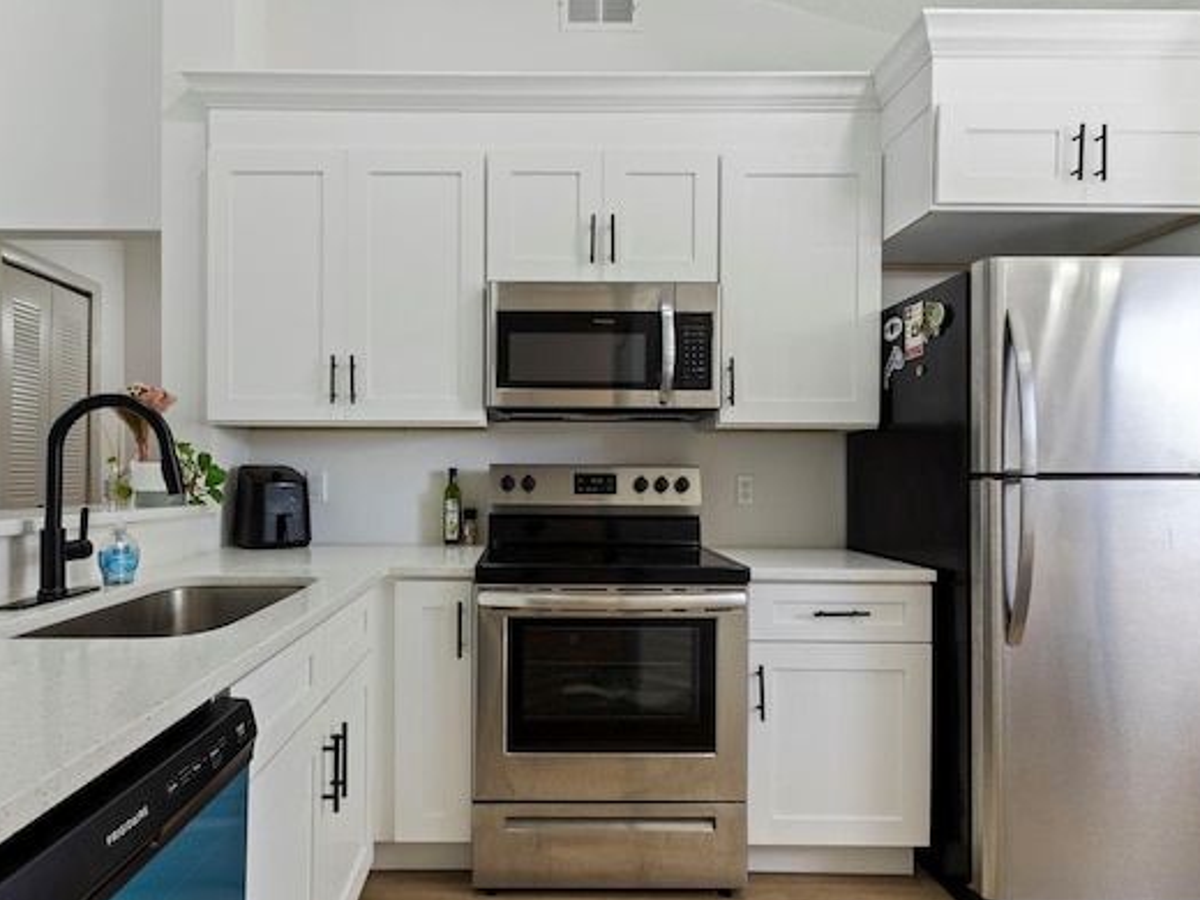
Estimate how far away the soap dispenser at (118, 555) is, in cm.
175.0
